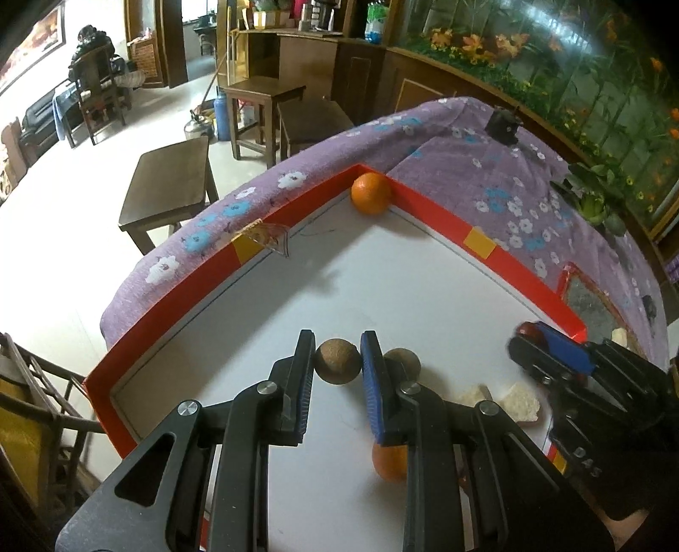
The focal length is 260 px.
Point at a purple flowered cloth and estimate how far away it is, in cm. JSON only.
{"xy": [437, 148], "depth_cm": 30.7}
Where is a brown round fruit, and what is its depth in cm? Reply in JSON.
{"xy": [338, 363], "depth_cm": 11.0}
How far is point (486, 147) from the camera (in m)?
0.349
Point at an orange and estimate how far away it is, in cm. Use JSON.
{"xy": [371, 190], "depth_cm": 19.2}
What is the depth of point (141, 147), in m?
1.406
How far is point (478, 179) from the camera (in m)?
0.285
